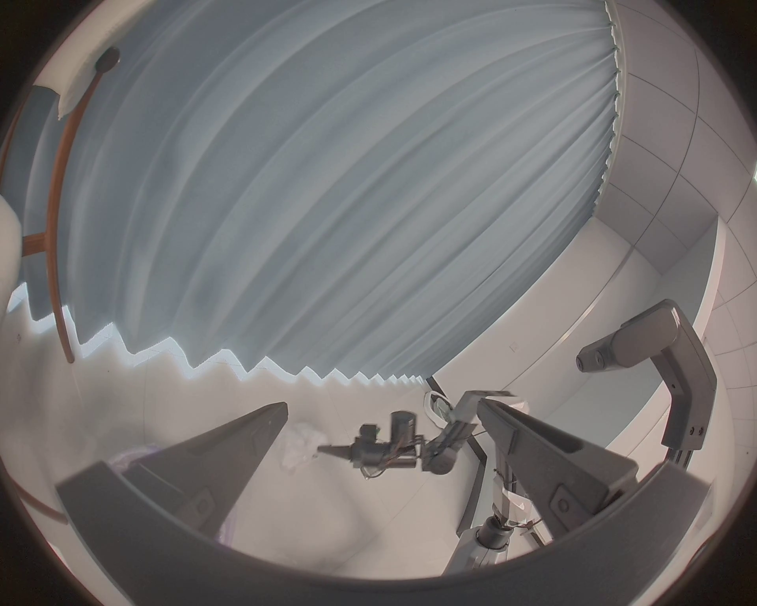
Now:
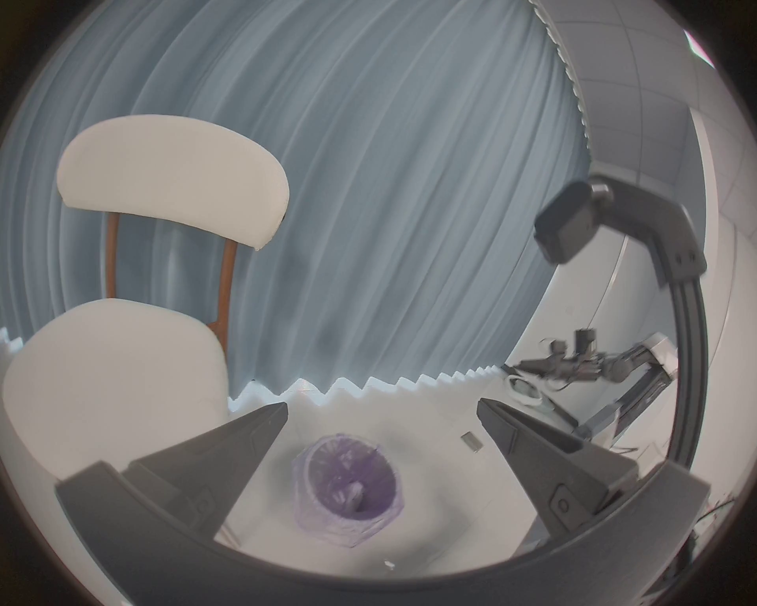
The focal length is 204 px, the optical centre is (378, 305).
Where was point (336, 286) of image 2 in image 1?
[229, 224]
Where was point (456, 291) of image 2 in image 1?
[402, 287]
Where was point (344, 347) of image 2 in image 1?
[226, 314]
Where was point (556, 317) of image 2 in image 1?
[495, 351]
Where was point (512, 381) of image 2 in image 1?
[433, 398]
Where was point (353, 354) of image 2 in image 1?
[244, 326]
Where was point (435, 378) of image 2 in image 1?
[350, 376]
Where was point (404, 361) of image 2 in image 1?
[315, 349]
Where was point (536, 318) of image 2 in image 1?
[478, 342]
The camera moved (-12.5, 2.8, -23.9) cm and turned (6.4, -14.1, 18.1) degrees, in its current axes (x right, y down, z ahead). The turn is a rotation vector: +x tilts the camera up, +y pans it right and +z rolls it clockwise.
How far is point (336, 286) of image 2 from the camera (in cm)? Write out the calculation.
In image 1: (229, 224)
Lens distortion: too large to triangulate
Depth by eye: about 72.4 cm
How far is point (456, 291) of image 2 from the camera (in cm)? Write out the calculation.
In image 1: (402, 287)
Lens distortion: small
With the camera's turn undone = (402, 287) rotated by (-6.4, 14.1, -18.1) degrees = (451, 294)
Shift in x = 451 - 456 = -5 px, too small to triangulate
Depth by eye: about 99.3 cm
